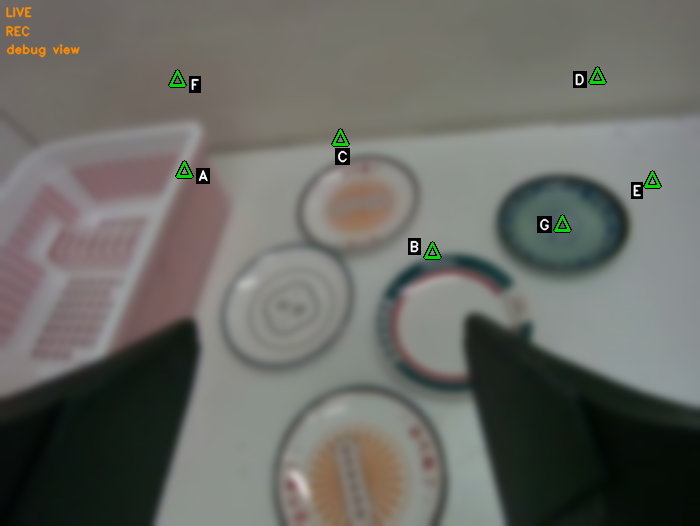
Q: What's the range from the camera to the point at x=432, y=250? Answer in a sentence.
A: The camera is separated from the point at x=432, y=250 by 60.7 centimetres.
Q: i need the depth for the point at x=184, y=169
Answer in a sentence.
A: The estimated depth of the point at x=184, y=169 from the camera is 59.0 centimetres.
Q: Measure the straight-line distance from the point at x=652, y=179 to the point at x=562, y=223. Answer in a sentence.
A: The point at x=652, y=179 and the point at x=562, y=223 are 13.3 centimetres apart.
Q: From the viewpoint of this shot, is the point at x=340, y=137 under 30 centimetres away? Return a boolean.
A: False
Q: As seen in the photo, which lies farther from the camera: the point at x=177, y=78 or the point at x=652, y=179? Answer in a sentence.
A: Between the point at x=652, y=179 and the point at x=177, y=78, the one that lies farther from the camera is the point at x=177, y=78.
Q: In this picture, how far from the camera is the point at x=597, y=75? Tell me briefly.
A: The point at x=597, y=75 sits 61.6 centimetres from the camera.
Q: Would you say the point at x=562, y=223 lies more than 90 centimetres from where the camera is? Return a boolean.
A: False
